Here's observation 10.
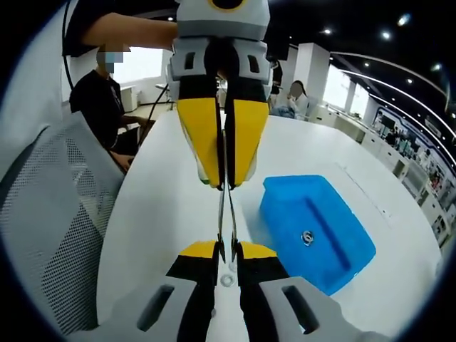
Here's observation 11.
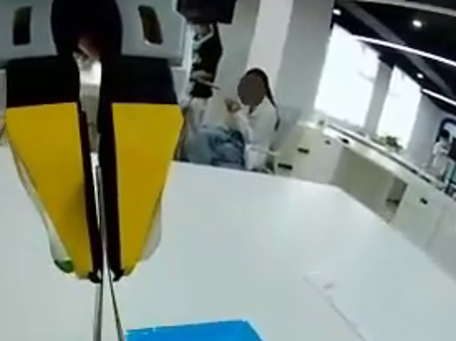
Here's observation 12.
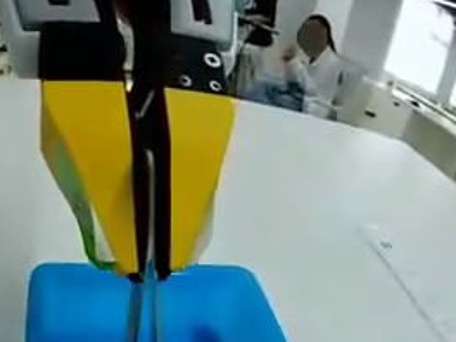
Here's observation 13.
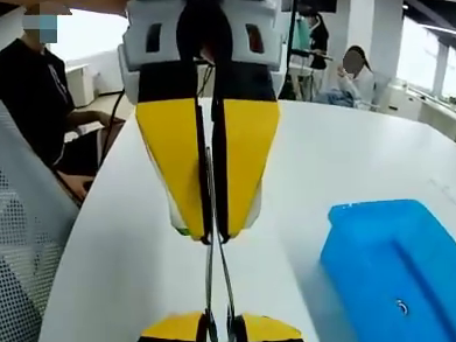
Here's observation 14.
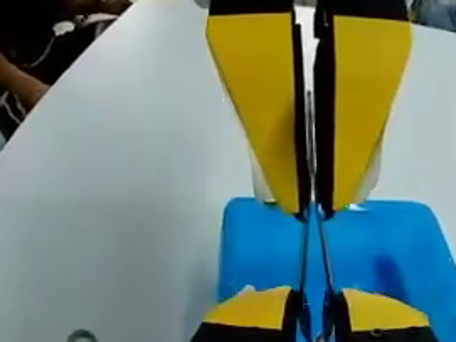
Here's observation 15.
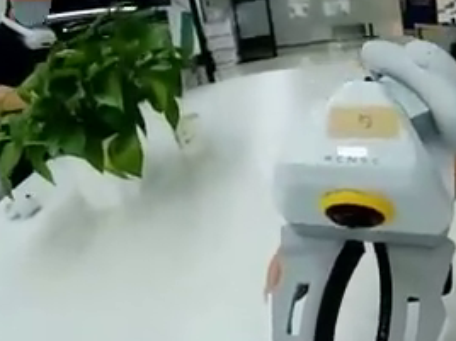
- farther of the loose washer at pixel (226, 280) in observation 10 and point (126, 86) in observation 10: point (126, 86) in observation 10
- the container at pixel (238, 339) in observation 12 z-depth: 192mm
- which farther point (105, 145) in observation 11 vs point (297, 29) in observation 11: point (297, 29) in observation 11
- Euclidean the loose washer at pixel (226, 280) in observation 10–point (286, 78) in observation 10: 4782mm
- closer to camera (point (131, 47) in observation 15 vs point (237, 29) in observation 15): point (131, 47) in observation 15
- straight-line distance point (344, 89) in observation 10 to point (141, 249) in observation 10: 6084mm
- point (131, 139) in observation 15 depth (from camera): 552mm
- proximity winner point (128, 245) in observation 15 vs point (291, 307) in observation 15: point (291, 307) in observation 15
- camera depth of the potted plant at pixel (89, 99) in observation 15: 495mm
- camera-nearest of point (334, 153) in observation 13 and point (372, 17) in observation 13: point (334, 153) in observation 13
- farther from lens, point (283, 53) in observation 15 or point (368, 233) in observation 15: point (283, 53) in observation 15
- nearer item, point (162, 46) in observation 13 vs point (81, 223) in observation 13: point (162, 46) in observation 13
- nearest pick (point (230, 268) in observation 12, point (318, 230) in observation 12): point (230, 268) in observation 12
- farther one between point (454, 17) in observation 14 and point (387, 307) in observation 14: point (454, 17) in observation 14
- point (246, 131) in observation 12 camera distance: 603mm
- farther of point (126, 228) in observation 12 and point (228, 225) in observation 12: point (228, 225) in observation 12
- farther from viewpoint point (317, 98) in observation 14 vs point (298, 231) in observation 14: point (298, 231) in observation 14
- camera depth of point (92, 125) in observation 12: 82mm
